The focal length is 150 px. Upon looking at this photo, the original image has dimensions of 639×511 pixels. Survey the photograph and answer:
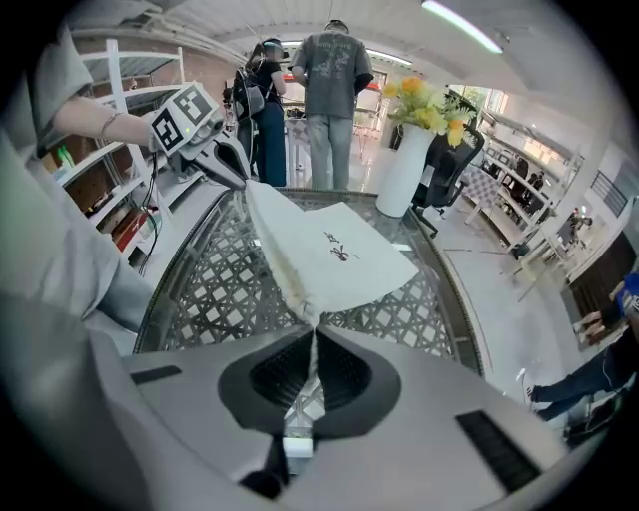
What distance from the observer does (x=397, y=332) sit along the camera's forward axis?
0.704 feet

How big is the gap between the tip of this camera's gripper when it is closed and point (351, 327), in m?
0.146

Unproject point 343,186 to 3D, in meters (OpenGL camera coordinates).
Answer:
(0.255, 0.625, -1.360)

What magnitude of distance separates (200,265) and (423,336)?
448 mm

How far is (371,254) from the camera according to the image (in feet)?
0.983

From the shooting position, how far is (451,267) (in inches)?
45.23

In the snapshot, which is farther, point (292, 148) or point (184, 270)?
point (292, 148)

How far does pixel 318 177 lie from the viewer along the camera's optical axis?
1271 millimetres

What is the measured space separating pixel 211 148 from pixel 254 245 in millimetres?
203

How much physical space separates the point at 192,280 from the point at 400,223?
52.6cm

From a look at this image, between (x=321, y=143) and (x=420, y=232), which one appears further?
(x=321, y=143)

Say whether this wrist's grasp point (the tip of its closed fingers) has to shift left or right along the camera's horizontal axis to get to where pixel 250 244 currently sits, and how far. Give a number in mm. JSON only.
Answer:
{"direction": "left", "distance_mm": 142}

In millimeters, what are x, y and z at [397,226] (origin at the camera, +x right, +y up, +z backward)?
(223, 70, -384)

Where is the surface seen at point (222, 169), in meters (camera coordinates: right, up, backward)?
(-0.155, 0.134, -0.202)

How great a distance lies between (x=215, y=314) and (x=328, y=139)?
4.470 feet

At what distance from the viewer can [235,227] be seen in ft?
1.131

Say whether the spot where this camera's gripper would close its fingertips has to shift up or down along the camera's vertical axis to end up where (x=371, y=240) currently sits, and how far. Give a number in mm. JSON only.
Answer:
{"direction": "up", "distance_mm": 79}

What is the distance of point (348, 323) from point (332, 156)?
132.1 centimetres

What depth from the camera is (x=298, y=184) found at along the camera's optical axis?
80.10 inches

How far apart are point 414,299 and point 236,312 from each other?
324mm

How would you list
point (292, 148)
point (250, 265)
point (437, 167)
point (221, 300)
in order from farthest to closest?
point (292, 148)
point (437, 167)
point (250, 265)
point (221, 300)

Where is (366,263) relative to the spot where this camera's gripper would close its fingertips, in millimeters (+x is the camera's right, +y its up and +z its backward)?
(103, 29, -176)

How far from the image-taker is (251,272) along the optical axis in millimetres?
272

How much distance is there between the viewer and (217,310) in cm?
21.8

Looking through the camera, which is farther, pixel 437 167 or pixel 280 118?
pixel 280 118

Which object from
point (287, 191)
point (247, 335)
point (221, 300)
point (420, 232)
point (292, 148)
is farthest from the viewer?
point (292, 148)

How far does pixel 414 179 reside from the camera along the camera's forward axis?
31.0 centimetres
